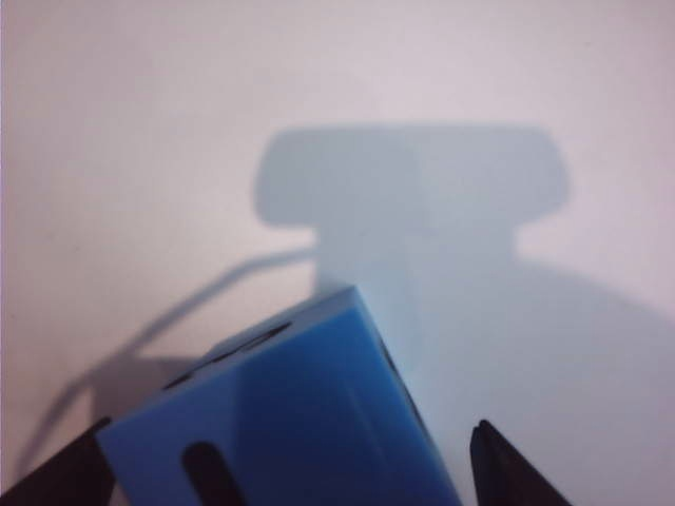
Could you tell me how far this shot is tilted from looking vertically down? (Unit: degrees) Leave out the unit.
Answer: 2
